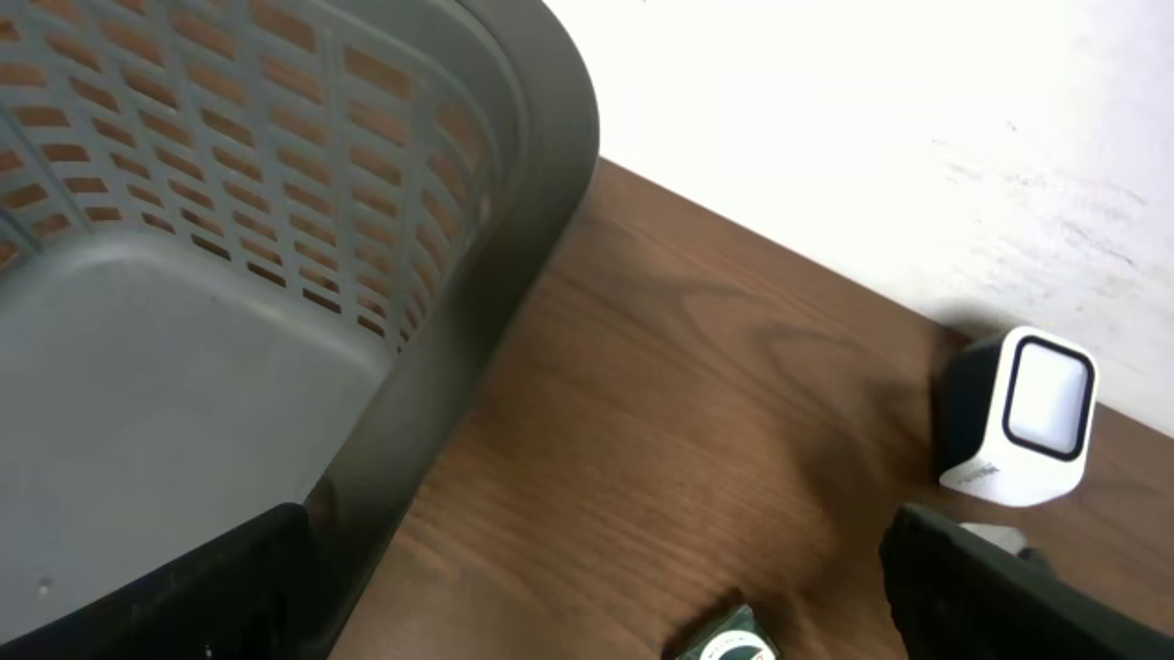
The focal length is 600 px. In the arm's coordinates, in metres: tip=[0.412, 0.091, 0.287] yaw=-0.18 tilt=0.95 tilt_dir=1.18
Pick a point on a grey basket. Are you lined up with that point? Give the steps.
Grey basket: pixel (290, 164)
Spot straight below the gripper: (445, 602)
Error right in the image ≈ -0.096 m
Error up in the image ≈ 0.160 m
Image right, in the arm's axes = (cos(yaw), sin(yaw)) = (cos(-0.18), sin(-0.18)) = (0.984, -0.179)
Image up, in the arm's axes = (-sin(yaw), cos(yaw)) = (0.179, 0.984)
Move = error right × image right + error up × image up = -0.096 × (0.984, -0.179) + 0.160 × (0.179, 0.984) = (-0.066, 0.175) m
Goal = tip + move = (0.412, 0.091) + (-0.066, 0.175) = (0.346, 0.266) m
Distance to move = √((-0.066)² + 0.175²) = 0.187 m
Lined up (within 0.02 m)? 0.187 ≥ 0.02, so no
